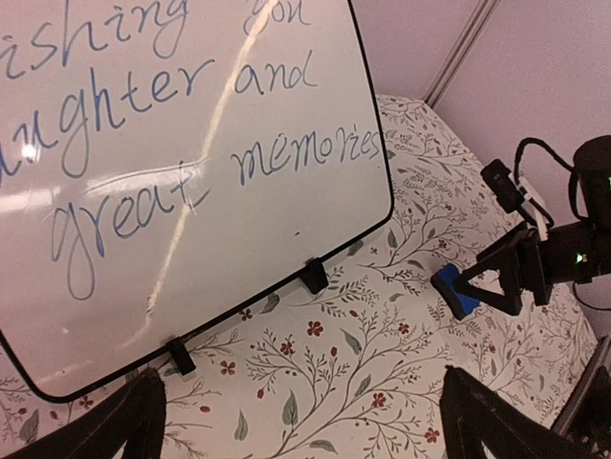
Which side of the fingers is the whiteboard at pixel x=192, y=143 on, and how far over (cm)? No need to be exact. Something like 8 centimeters left.
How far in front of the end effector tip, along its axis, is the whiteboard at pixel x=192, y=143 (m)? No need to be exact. Estimated 0.17 meters.
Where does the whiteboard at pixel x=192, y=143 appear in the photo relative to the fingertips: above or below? In the photo, the whiteboard at pixel x=192, y=143 is above the fingertips.
